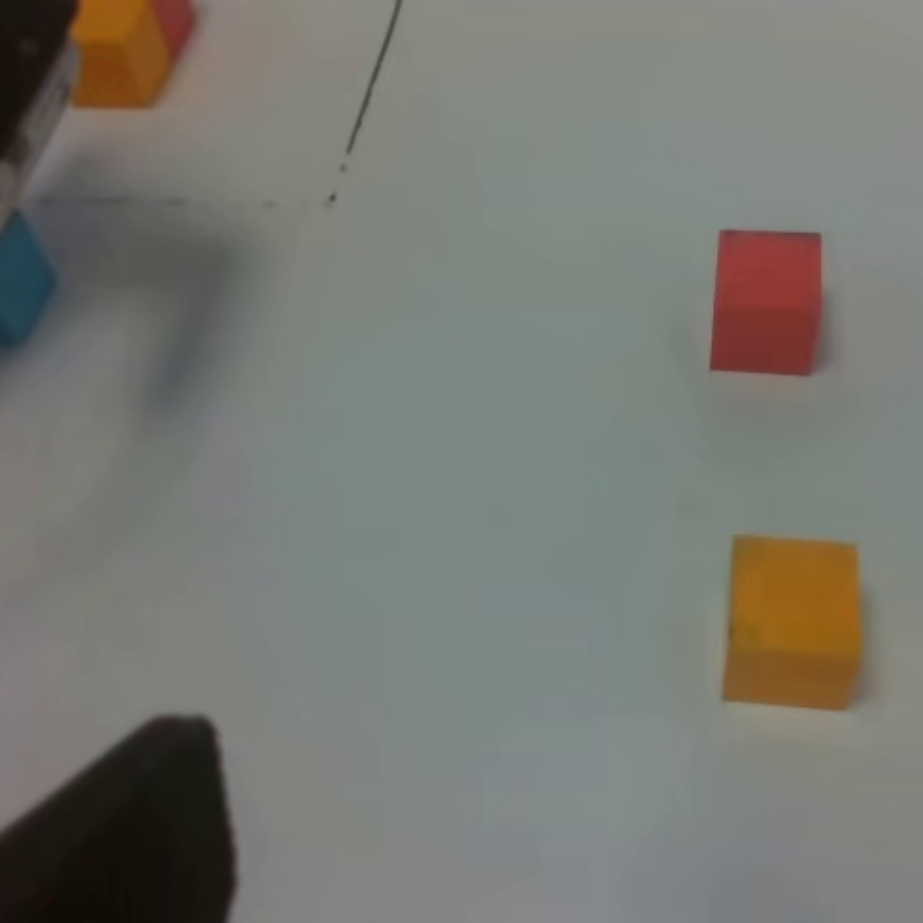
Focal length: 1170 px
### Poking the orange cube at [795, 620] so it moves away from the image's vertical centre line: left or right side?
left

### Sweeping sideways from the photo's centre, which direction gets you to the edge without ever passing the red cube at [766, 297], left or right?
left

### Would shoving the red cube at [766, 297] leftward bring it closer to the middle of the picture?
yes

